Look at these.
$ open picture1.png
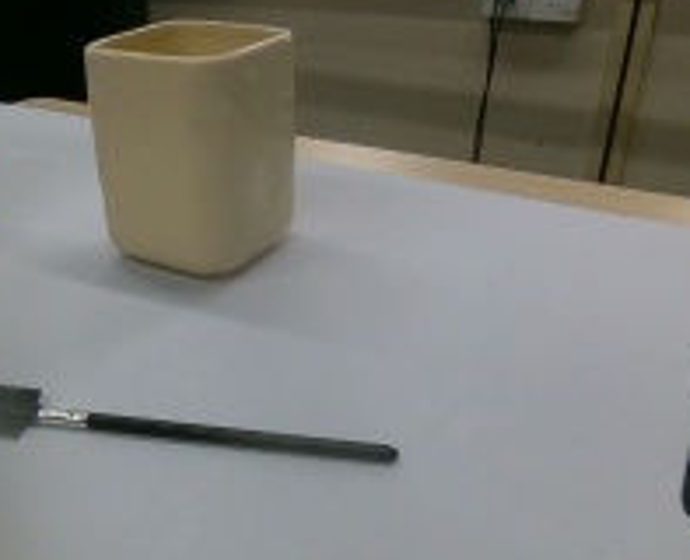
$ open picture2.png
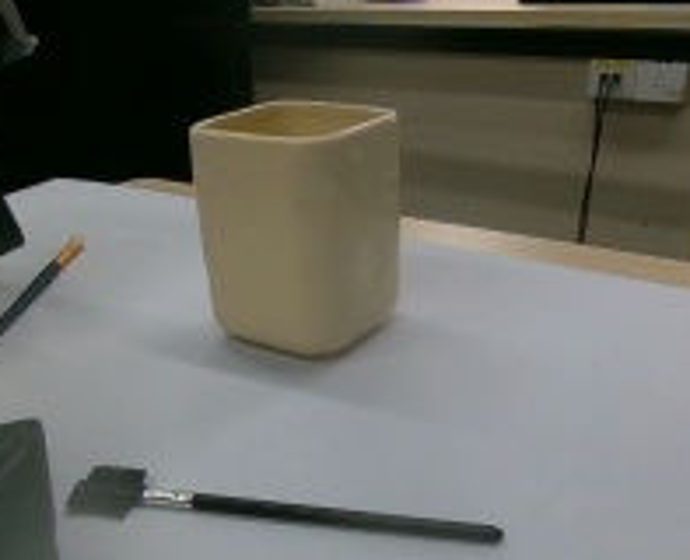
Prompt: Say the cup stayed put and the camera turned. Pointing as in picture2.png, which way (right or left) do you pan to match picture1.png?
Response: right

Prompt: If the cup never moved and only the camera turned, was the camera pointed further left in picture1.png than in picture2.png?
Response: no

